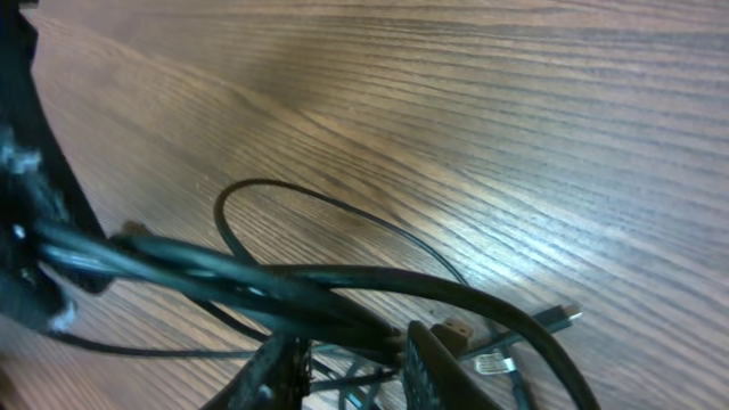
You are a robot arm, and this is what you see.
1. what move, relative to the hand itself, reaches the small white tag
The small white tag is 7.2 cm right, 9.5 cm down and 7.6 cm forward.
